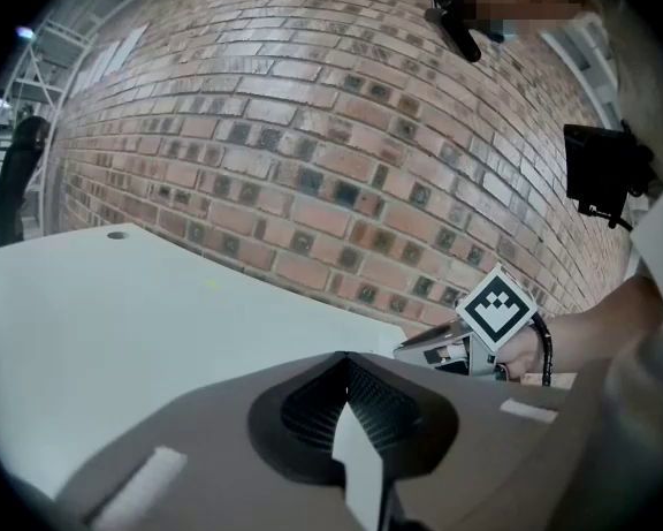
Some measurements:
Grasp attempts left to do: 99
(1) What depth would a depth sensor at the camera report for the surface at column 215, row 196 in millimetres? Just the number.
Solution: 329
(2) How distant is the surface at column 421, row 278 from the brick wall located at column 321, row 144 in millimetres? Just the number.
Solution: 352
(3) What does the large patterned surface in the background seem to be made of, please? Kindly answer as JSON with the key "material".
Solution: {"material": "brick"}
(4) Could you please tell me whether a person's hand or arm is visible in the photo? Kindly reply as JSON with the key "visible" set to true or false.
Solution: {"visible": true}
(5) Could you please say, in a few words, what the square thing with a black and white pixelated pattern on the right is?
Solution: A fiducial marker tag
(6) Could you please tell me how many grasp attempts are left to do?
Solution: There are 99 grasp attempts left to do.
(7) distance from camera to the surface at column 220, row 207 in millimetres? Just the number.
Solution: 335
(8) Please determine how far apart the surface at column 211, row 368 and the surface at column 277, row 236 are. Use millimetres. Just the number.
Solution: 262
